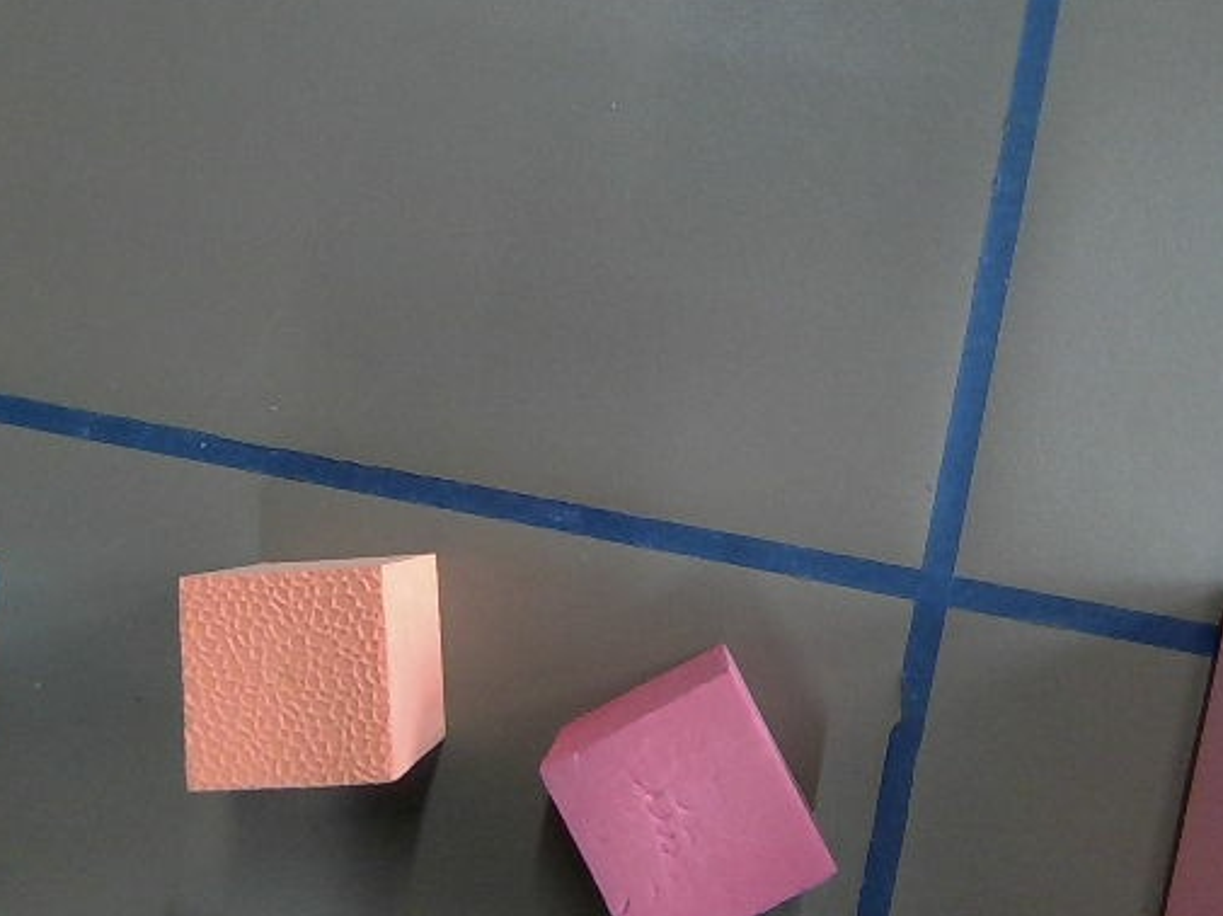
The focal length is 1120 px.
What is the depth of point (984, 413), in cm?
35.6
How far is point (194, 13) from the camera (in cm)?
38.5
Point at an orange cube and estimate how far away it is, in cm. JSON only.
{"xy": [313, 687], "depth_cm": 31.1}
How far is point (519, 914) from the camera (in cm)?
36.3
